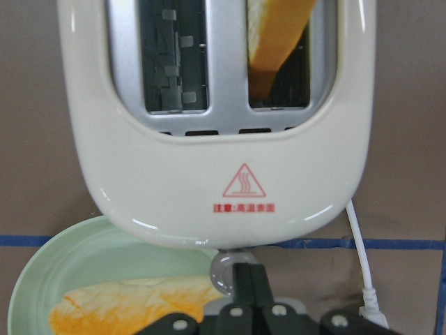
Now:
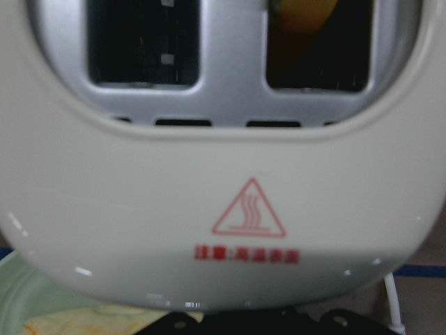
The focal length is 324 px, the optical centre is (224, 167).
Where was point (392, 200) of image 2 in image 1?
[328, 171]
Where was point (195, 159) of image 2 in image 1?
[210, 153]
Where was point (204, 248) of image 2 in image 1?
[218, 206]
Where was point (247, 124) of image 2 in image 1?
[239, 132]
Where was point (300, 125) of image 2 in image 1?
[270, 130]
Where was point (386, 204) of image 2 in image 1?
[324, 174]
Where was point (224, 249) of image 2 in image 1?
[230, 205]
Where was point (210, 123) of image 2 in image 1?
[218, 132]
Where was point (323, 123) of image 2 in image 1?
[284, 128]
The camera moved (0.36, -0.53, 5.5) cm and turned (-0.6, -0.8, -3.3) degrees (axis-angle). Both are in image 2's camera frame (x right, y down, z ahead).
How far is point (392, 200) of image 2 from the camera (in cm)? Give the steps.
In image 1: (328, 171)
Lens distortion: small
Corrected for the turn = (328, 171) rotated by (0.6, 0.8, 3.3) degrees = (333, 174)
Disparity in x = 333 - 392 = -59 px
Pixels from centre = 333 - 224 = 109 px
Depth = (focal length * move right - pixels from centre * move ahead) / disparity = (324 * 0.36 - 109 * 5.5) / (-59) = (116.64 - 599.5) / (-59) = -482.86 / (-59) = 8.2 cm
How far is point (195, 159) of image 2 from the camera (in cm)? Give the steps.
In image 1: (210, 153)
Lens distortion: small
Corrected for the turn = (210, 153) rotated by (0.6, 0.8, 3.3) degrees = (215, 149)
Disparity in x = 215 - 195 = 20 px
Pixels from centre = 215 - 224 = -9 px
Depth = (focal length * move right - pixels from centre * move ahead) / disparity = (324 * 0.36 - (-9) * 5.5) / 20 = (116.64 - (-49.5)) / 20 = 166.14 / 20 = 8.3 cm
